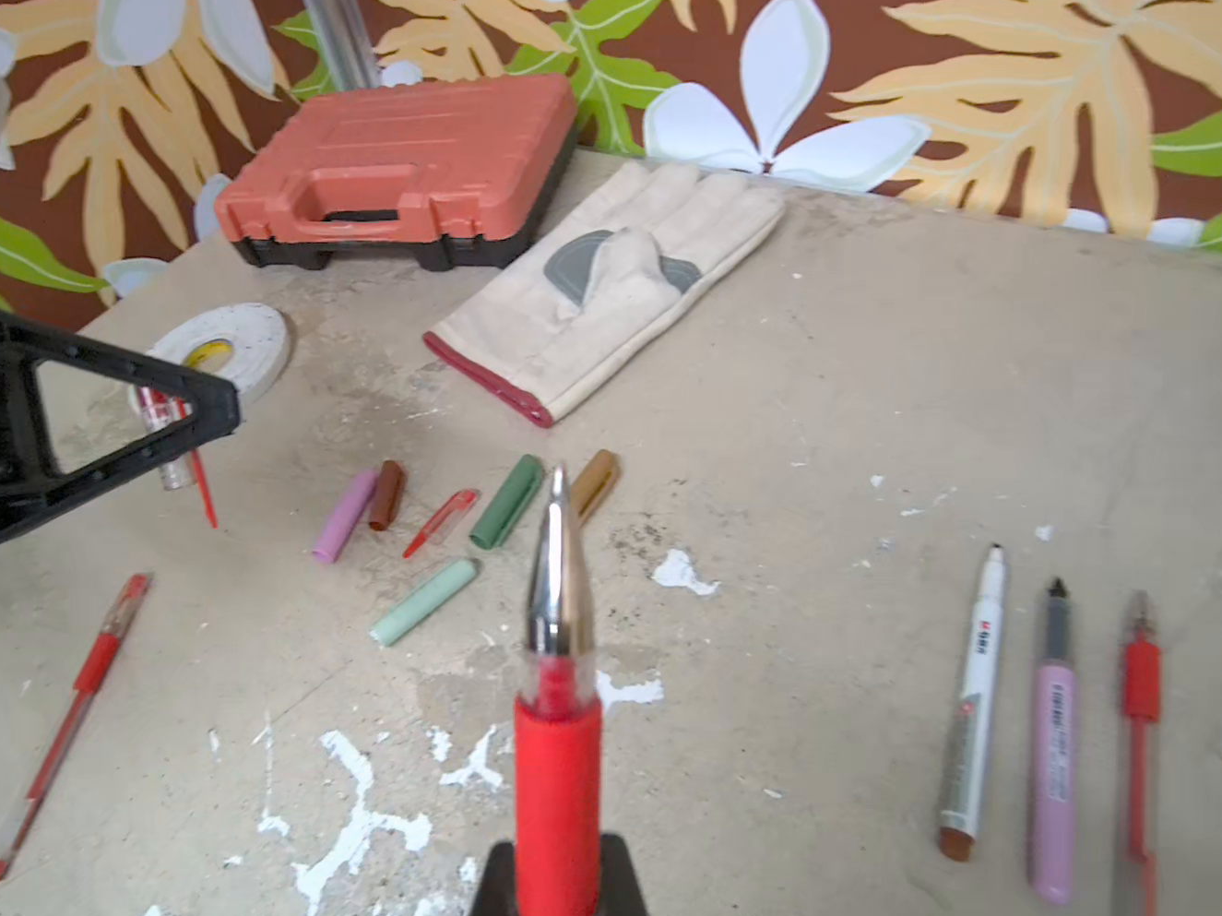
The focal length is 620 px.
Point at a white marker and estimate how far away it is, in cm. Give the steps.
Location: (968, 746)
Endpoints: (956, 859), (989, 549)
Span in the image = √((989 - 956)² + (859 - 549)²) = 312 px
Physical span ≈ 12.6 cm
Depth = focal length × physical span / span in the image = 620 × 12.6 / 312 = 25.0 cm
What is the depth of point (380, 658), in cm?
31.0
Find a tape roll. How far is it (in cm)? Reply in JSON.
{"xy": [231, 342], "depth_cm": 46.9}
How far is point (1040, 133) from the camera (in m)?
0.40
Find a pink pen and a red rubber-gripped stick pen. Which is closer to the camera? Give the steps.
Pink pen: pixel (1054, 684), depth ≈ 23.7 cm
Red rubber-gripped stick pen: pixel (556, 704), depth ≈ 7.2 cm
Comparison: 7.2 < 23.7
Closer to the camera: red rubber-gripped stick pen
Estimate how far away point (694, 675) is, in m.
0.28
